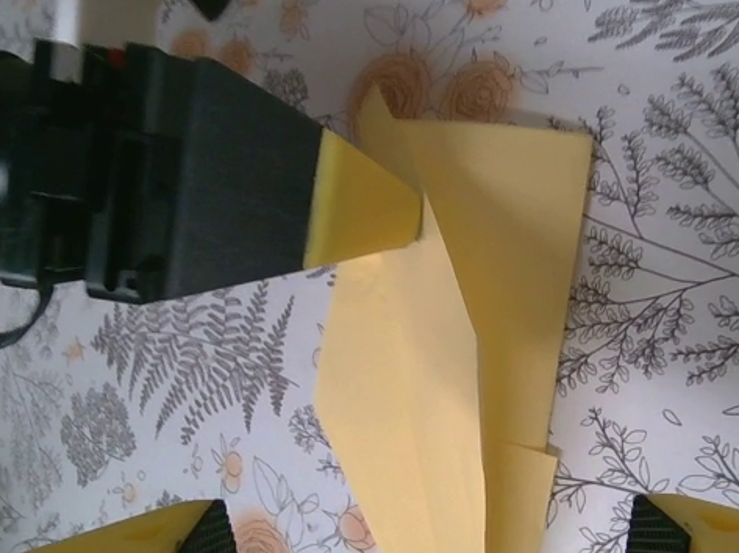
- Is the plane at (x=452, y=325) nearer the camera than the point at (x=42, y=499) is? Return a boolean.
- True
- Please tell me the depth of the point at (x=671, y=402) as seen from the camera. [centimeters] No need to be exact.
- 16 centimeters
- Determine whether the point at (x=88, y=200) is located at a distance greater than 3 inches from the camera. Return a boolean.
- True
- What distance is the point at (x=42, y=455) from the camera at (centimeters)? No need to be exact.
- 37 centimeters
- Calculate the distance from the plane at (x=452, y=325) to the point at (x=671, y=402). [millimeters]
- 68 millimeters
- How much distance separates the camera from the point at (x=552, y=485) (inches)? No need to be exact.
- 7 inches
